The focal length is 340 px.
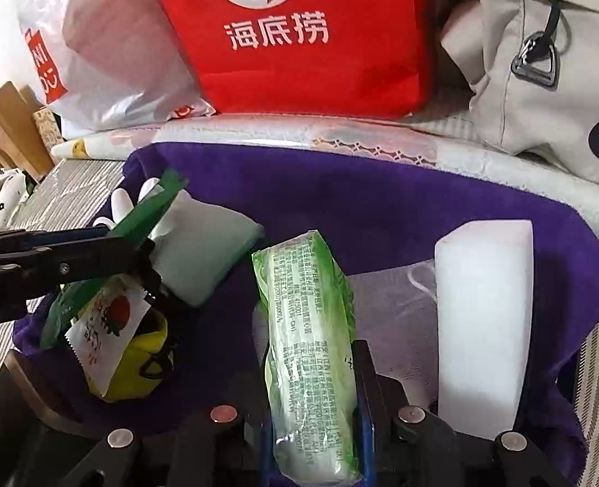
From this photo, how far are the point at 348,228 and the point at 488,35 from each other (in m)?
0.176

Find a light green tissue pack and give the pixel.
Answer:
(311, 351)

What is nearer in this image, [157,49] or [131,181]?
[131,181]

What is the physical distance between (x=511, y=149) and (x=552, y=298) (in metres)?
0.116

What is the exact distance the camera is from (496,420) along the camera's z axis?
88mm

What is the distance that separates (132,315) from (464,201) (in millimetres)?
194

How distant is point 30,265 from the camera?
0.106 meters

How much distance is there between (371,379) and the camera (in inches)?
3.51

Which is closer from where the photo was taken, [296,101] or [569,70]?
[569,70]

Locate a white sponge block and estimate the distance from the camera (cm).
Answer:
[482,318], 9.2 cm

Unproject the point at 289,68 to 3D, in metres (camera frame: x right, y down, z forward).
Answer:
(-0.010, -0.151, 0.265)

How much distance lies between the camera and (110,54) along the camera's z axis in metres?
0.271

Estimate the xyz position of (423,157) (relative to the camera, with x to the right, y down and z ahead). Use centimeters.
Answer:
(7.6, -5.4, 19.6)

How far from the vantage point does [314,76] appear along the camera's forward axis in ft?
0.861

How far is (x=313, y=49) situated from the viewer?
24.1 cm

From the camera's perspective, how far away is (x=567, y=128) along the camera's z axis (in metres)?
0.160

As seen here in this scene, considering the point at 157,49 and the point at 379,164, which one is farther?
the point at 157,49

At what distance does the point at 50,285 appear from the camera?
11.6 cm
